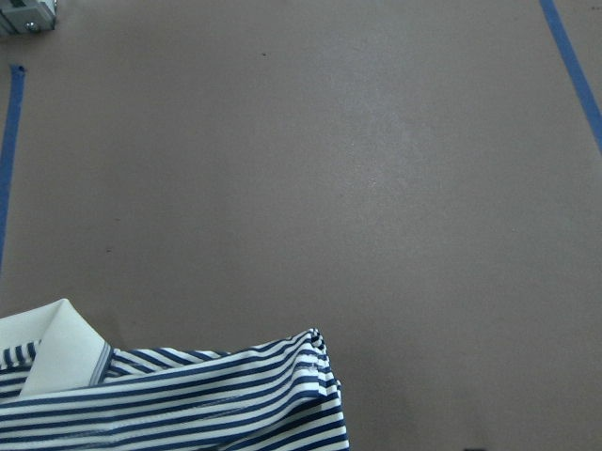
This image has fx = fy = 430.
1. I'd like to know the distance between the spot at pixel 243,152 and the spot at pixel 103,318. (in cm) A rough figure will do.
Taking depth into account, the spot at pixel 243,152 and the spot at pixel 103,318 are 14 cm apart.
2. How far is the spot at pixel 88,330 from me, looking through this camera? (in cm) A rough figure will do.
The z-distance from the camera to the spot at pixel 88,330 is 25 cm.
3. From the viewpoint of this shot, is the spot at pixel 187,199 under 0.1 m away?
No
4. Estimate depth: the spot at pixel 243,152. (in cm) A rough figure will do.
The estimated depth of the spot at pixel 243,152 from the camera is 30 cm.
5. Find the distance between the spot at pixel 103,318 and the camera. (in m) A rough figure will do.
The estimated depth of the spot at pixel 103,318 from the camera is 0.26 m.
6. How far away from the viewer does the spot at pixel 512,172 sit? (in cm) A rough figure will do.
From the viewpoint of this photo, the spot at pixel 512,172 is 28 cm away.
